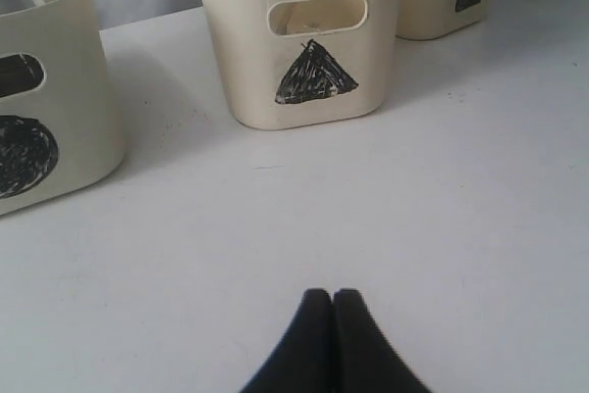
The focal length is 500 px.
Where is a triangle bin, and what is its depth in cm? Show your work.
Location: (301, 47)
Edges: (214, 50), (392, 50)
Apparent size = 392 - 214 = 178 px
Real size: about 15.8 cm
Depth = focal length * real size / apparent size = 500 * 15.8 / 178 = 44.4 cm
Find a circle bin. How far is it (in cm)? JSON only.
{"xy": [40, 121], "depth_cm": 34.8}
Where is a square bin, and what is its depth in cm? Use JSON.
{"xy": [444, 0], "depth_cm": 58.9}
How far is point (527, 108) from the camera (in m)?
0.489
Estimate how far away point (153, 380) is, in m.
0.266
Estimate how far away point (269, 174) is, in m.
0.413
